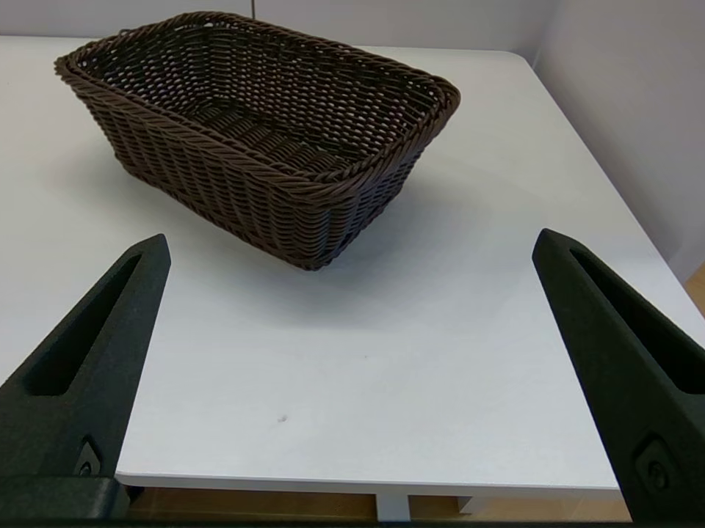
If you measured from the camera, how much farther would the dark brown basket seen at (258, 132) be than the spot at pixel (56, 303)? approximately 16.6 cm
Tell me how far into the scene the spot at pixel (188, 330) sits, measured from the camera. approximately 31.0 cm
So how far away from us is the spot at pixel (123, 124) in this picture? approximately 35.6 cm
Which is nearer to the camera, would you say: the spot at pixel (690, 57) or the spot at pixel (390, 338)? the spot at pixel (390, 338)
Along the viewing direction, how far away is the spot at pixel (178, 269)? approximately 34.8 cm
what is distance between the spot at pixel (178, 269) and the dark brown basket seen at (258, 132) approximately 19.6 cm
